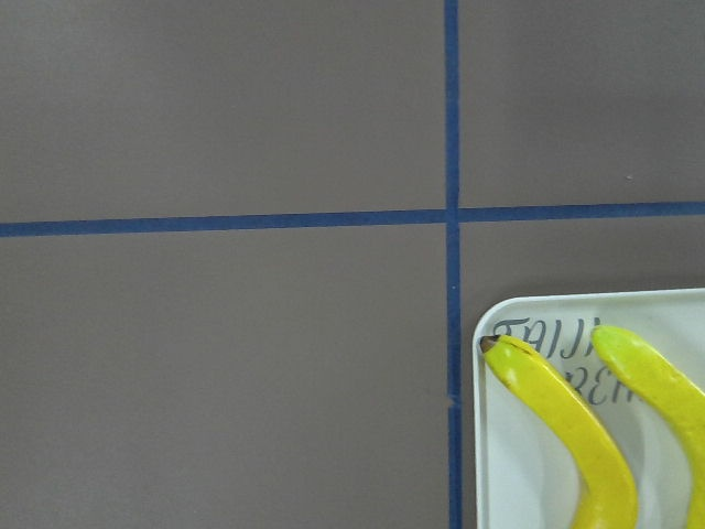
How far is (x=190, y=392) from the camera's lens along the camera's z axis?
1.216ft

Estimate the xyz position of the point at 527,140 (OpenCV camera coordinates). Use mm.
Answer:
(128, -93, 376)

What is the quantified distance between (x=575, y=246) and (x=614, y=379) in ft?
0.344

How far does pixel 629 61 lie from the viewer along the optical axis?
37.7 cm

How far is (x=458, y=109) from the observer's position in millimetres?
372

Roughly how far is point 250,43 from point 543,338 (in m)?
0.301

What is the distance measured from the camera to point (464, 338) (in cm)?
37.8

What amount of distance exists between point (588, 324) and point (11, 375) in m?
0.421

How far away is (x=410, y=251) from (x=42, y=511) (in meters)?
0.326

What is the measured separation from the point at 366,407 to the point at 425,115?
21.8 cm

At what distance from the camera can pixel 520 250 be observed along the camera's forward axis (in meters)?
0.378

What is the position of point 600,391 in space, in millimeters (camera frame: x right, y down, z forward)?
(186, 93, 384)

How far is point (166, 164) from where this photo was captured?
0.363 m

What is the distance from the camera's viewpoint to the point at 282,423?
1.230 feet

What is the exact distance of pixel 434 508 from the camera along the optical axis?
1.251 feet

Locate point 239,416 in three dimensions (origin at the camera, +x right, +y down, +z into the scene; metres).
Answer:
(-0.083, 0.108, 0.373)

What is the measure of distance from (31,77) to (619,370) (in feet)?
1.510

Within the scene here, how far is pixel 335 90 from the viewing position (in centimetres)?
36.7
